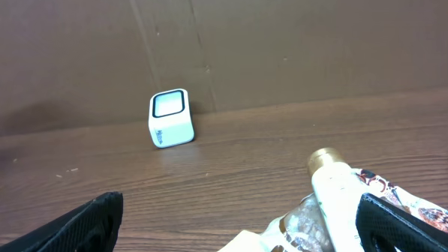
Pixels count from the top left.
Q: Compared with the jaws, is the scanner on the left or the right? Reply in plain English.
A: left
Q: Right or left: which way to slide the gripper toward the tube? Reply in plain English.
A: Right, as far as I can tell.
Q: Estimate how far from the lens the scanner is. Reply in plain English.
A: The depth is 511 millimetres.
